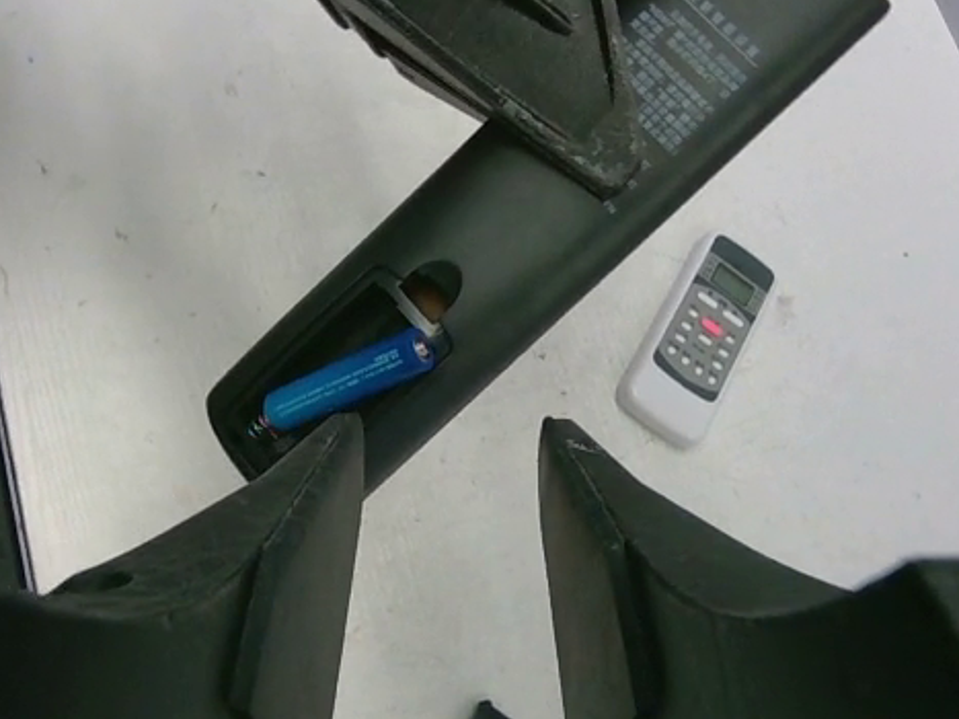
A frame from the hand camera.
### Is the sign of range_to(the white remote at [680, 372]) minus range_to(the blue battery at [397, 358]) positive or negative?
Positive

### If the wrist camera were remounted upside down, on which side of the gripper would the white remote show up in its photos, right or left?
Left

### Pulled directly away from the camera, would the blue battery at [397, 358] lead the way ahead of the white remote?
No

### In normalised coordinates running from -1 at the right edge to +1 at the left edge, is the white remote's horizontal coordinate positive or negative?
Negative

